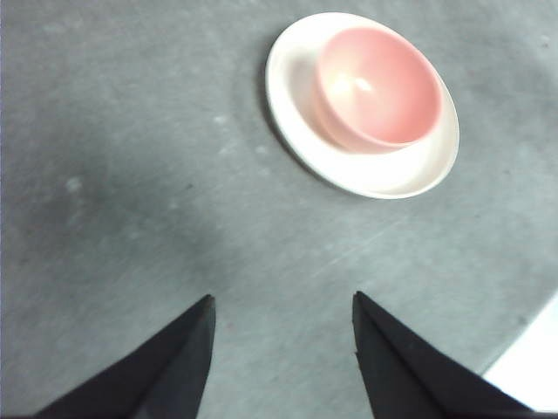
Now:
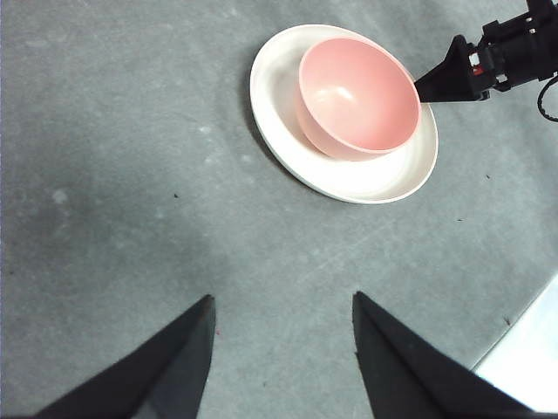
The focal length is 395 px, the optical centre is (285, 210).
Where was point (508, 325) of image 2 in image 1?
[523, 324]
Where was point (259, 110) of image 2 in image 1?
[276, 100]
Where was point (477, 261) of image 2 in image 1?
[494, 260]
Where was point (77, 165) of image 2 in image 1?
[91, 153]
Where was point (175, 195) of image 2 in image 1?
[189, 186]
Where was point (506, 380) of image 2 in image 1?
[519, 381]
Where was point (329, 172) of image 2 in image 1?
[345, 165]
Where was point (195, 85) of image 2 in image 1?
[211, 74]
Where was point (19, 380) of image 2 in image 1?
[32, 368]
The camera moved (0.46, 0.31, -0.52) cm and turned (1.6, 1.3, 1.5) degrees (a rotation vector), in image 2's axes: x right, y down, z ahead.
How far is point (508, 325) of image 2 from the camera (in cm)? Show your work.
Same point in image 1: (523, 324)
Lens distortion: small
Corrected for the turn = (523, 324) rotated by (-1.6, -1.3, -1.5) degrees = (516, 328)
Parallax in x = 516 - 508 = 8 px, too small to triangulate
Depth by eye ≈ 38.6 cm
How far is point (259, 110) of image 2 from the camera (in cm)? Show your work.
Same point in image 1: (276, 100)
Lens distortion: small
Corrected for the turn = (276, 100) rotated by (-1.6, -1.3, -1.5) degrees = (264, 112)
Parallax in x = 264 - 259 = 5 px, too small to triangulate
Depth by eye ≈ 35.5 cm
